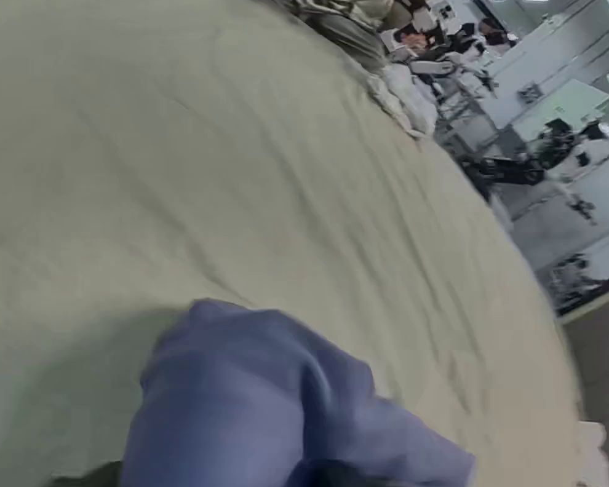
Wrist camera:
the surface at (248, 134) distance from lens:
10 inches.
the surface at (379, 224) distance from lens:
13 inches.
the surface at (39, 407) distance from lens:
3 inches.
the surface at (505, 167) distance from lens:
103 inches.
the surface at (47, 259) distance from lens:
5 inches.
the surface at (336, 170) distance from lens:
13 inches.
